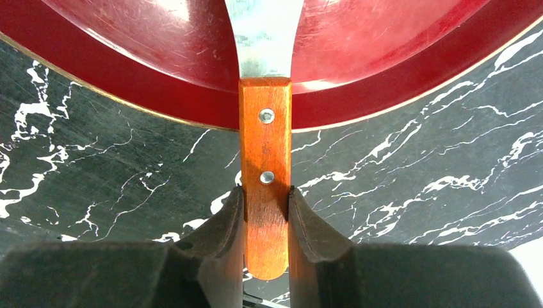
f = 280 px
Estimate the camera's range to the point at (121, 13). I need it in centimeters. About 12.5 centimeters
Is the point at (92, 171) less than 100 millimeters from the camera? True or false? False
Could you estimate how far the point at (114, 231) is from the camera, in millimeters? About 235 millimeters
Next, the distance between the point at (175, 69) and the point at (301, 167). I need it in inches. About 4.5 inches
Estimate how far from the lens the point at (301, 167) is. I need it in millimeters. About 215 millimeters
